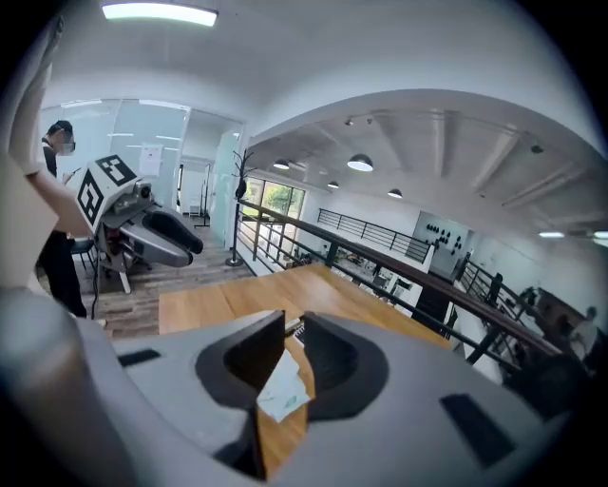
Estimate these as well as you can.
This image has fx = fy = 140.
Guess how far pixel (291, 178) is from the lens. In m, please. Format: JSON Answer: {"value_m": 5.3}
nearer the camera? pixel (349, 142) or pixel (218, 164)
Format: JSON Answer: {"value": "pixel (218, 164)"}
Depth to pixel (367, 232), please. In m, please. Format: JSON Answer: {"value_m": 5.9}
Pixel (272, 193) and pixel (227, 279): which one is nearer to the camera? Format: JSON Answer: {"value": "pixel (227, 279)"}
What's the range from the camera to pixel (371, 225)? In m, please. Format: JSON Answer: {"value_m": 5.7}
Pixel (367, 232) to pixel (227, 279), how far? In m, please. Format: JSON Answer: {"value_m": 5.7}
